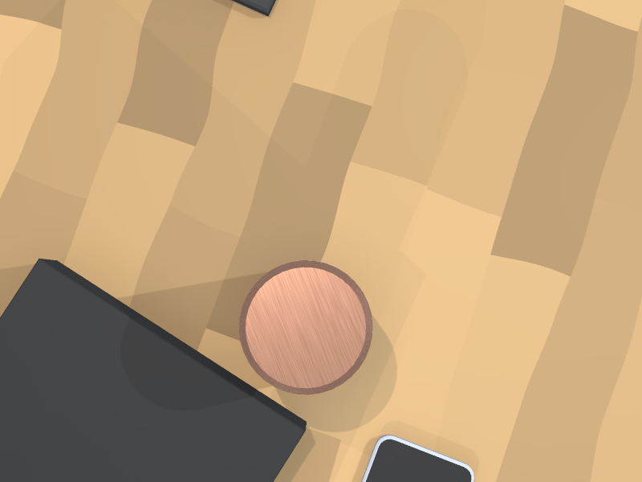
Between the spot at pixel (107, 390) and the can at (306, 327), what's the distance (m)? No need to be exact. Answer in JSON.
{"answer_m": 0.15}
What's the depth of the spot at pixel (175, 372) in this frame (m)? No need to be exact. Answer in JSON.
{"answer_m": 0.55}
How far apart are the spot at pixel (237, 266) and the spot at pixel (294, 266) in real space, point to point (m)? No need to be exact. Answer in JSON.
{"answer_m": 0.12}
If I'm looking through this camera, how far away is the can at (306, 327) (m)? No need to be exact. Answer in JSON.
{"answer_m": 0.48}
